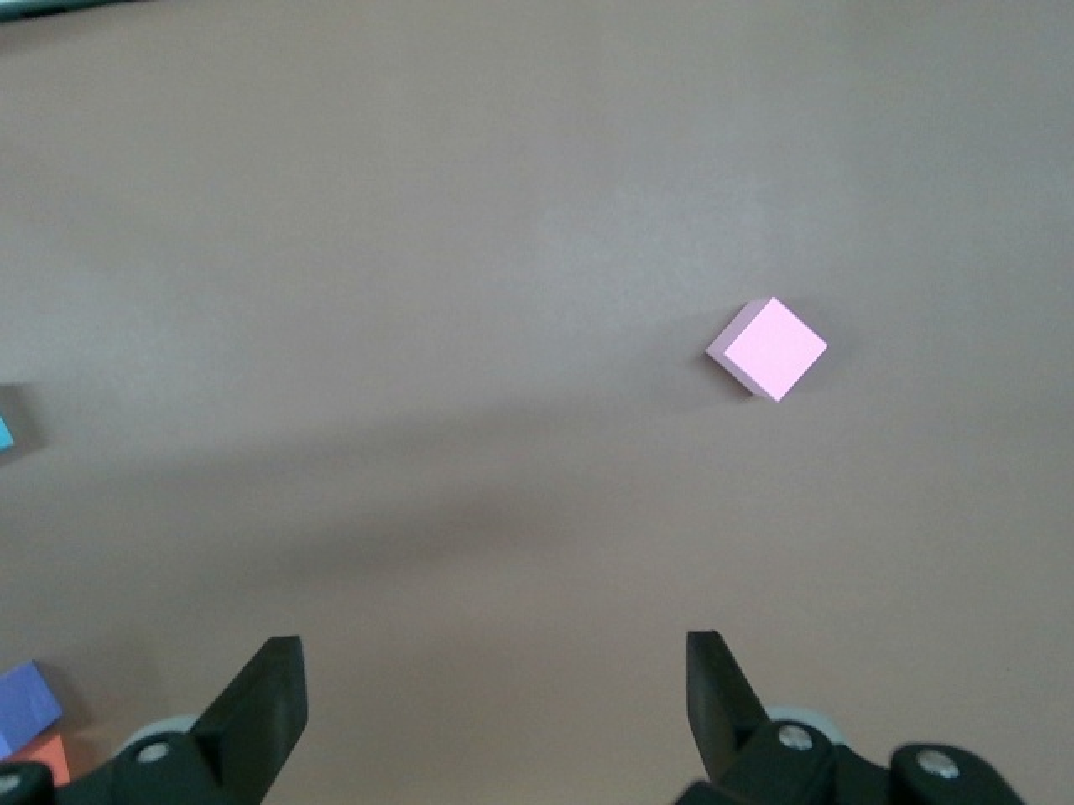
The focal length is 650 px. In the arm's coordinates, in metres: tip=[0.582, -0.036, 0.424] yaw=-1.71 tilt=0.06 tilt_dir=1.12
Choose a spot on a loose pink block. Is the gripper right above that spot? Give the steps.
Loose pink block: at (771, 349)
Where the gripper would land: (551, 424)
Error right in the image ≈ 0.177 m
Error up in the image ≈ 0.066 m
Image right, in the arm's axes = (cos(yaw), sin(yaw)) = (cos(-1.71), sin(-1.71)) = (-0.139, -0.990)
Image up, in the arm's axes = (-sin(yaw), cos(yaw)) = (0.990, -0.139)
Move = error right · image right + error up · image up = 0.177 · (-0.139, -0.990) + 0.066 · (0.990, -0.139) = (0.041, -0.184) m
New position = tip + move = (0.582, -0.036) + (0.041, -0.184) = (0.623, -0.220) m
Distance to move = √(0.041² + (-0.184)²) = 0.189 m
Lined up (within 0.02 m)? 0.189 ≥ 0.02, so no
